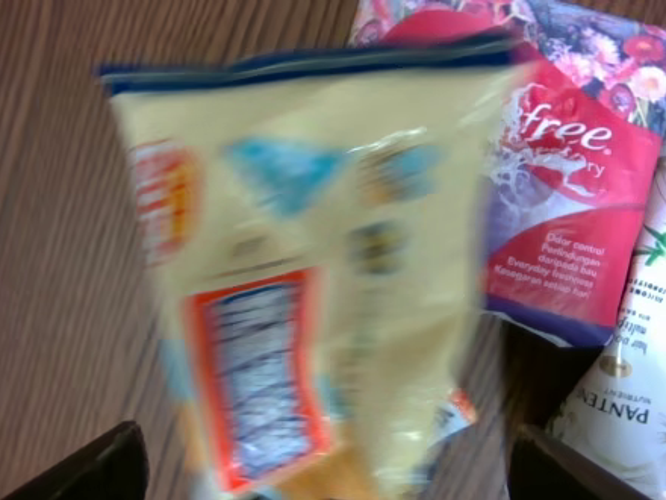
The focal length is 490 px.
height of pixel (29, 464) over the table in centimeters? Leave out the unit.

0.0

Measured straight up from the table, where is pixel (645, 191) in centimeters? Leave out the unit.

5.1

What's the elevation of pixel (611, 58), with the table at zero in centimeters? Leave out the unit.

5.1

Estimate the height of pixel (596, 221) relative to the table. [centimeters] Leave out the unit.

5.3

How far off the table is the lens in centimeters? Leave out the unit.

24.2

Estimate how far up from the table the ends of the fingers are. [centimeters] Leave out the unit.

14.9

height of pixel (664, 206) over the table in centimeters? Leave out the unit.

4.7

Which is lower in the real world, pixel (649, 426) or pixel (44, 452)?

pixel (44, 452)

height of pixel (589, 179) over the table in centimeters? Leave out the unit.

5.3

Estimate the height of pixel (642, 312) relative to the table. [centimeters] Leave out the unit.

4.6

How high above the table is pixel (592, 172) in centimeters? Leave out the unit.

5.3

